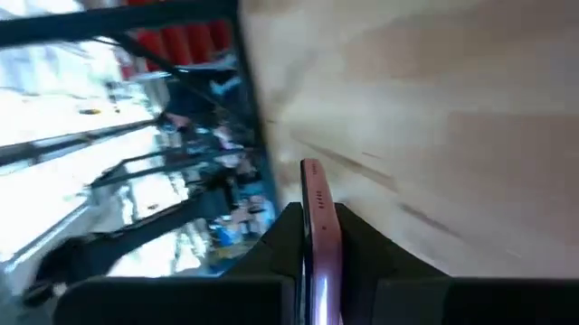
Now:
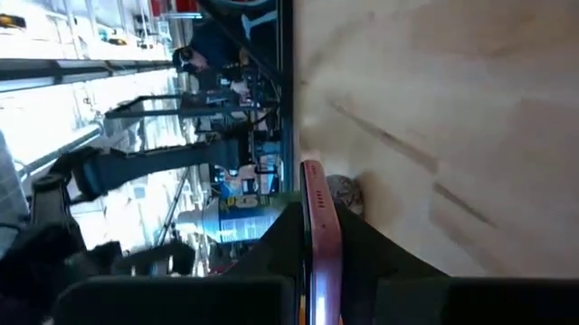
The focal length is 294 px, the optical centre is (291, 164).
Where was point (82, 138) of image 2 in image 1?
[71, 213]
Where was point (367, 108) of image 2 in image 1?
[327, 138]
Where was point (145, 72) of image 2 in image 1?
[123, 135]
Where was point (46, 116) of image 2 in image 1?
[28, 199]
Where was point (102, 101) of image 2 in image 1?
[84, 171]
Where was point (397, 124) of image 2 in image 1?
[354, 149]
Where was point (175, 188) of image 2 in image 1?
[175, 244]
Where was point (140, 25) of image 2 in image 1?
[113, 92]
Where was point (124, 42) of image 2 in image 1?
[98, 111]
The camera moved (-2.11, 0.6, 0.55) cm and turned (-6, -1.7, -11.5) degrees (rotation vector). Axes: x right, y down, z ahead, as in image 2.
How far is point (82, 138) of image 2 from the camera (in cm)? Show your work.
Same point in image 1: (71, 213)
Lens distortion: small
Without the rotation = (71, 213) rotated by (6, 1.7, 11.5) degrees = (83, 139)
Parallax in x = 83 - 82 = 1 px, too small to triangulate
Depth by eye ≈ 372.2 cm
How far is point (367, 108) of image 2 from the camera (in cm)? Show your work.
Same point in image 1: (327, 138)
Lens distortion: small
Without the rotation = (327, 138) rotated by (6, 1.7, 11.5) degrees = (344, 115)
Parallax in x = 344 - 367 = -23 px
Pixels from centre = 344 - 291 = 53 px
Depth = (focal length × move right - pixels from centre × move ahead) / parallax = (294 × (-2.11) - 53 × 0.55) / (-23) = (-620.34 - 29.15) / (-23) = -649.49 / (-23) = 28.2 cm
